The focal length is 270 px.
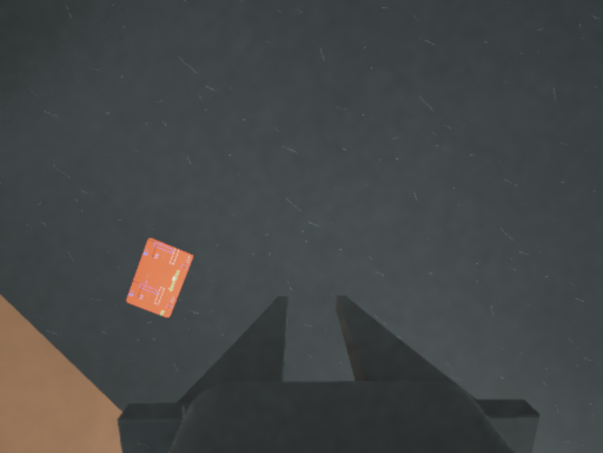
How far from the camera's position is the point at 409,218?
30.8 centimetres

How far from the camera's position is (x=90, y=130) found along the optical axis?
283mm

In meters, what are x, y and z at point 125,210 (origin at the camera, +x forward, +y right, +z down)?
(0.299, -0.198, -0.018)

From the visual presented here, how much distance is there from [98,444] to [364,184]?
80.9 centimetres

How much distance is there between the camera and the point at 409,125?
0.29 meters

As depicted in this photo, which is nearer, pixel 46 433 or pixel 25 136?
pixel 25 136

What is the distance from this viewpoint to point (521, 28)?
27.5 cm

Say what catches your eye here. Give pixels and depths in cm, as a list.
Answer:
- card [159, 277]: 31.3 cm

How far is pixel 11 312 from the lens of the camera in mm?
614

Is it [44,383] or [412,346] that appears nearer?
[412,346]

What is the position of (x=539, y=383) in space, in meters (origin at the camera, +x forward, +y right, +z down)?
(0.351, 0.315, 0.208)

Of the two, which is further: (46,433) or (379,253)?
(46,433)

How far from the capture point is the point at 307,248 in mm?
311

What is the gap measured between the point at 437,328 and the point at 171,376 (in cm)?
34.2

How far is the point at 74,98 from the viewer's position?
10.91 inches

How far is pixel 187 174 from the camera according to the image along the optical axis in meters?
0.29

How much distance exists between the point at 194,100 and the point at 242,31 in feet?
0.28

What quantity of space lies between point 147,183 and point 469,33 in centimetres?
37.6
